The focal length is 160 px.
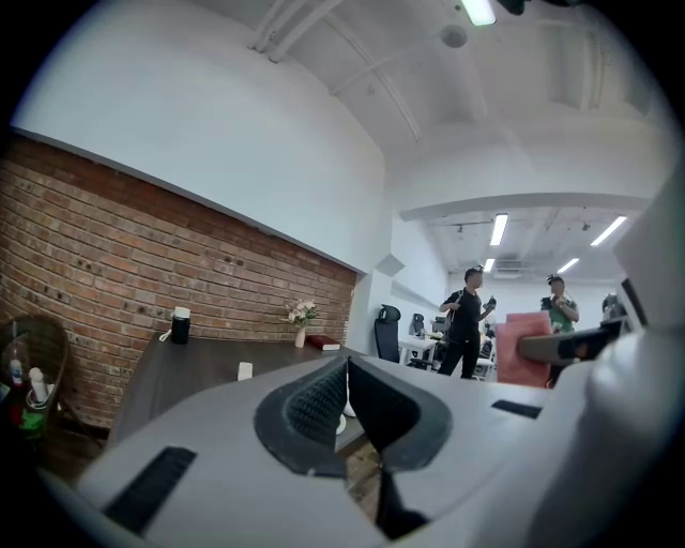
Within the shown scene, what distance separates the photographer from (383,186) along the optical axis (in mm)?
1836

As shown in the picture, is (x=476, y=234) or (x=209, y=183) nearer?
(x=209, y=183)

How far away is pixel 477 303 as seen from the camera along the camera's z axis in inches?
64.71

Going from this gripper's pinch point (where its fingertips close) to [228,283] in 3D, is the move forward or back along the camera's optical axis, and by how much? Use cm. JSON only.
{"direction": "forward", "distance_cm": 67.0}

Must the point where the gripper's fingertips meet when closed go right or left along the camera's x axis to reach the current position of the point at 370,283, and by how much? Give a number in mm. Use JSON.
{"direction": "right", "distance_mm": 232}

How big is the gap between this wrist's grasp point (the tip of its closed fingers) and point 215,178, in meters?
0.957

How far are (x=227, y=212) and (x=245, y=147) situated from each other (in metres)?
0.393

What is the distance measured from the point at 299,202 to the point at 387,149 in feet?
5.712

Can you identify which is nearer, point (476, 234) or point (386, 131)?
point (386, 131)

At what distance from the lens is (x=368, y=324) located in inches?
57.73

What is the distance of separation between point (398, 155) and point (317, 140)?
4.279 feet

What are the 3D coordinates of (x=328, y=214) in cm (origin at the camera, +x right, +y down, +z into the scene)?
(-13.3, -45.9, 116.2)

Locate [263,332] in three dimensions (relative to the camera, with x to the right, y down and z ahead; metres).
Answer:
(-0.521, 0.362, 0.928)

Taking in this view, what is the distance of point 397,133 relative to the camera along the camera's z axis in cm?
155.1

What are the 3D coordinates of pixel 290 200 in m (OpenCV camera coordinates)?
(-0.343, -0.466, 0.919)

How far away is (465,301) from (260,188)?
7.560ft

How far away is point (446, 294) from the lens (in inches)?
204.76

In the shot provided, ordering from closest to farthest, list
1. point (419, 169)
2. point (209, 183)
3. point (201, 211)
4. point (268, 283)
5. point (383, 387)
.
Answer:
point (383, 387)
point (209, 183)
point (201, 211)
point (268, 283)
point (419, 169)

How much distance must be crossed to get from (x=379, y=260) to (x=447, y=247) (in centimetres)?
366.3

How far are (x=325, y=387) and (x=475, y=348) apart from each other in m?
2.208

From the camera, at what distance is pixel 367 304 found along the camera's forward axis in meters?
1.481

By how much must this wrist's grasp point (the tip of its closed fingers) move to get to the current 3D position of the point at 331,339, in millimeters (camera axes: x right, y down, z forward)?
(-118, 436, 1058)

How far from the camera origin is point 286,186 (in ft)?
2.913

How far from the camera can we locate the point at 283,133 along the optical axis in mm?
828

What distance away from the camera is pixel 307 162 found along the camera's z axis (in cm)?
99.5

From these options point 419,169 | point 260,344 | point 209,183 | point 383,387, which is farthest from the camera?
point 419,169

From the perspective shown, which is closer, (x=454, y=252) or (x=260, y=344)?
(x=260, y=344)
